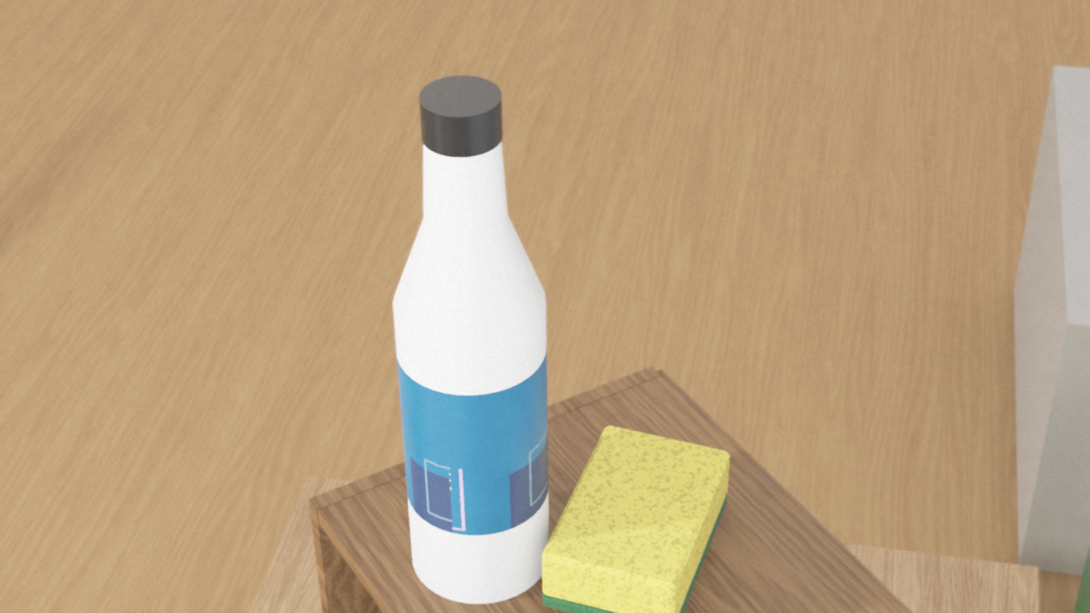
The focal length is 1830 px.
dist the surface at (543, 212) to the surface at (745, 339) (meters)? Leave out the unit.

0.53

Find the distance between the surface at (886, 576) and the camera. Report lengths in meters. Leave out the unit.

1.64

how far is the bottle located at (472, 362) from the sponge located at (635, 526) in real life
Report lengths in meters. Leave out the unit.

0.12

How far from the camera would you say the surface at (777, 62) is (meters)? Leave out the unit.

3.96

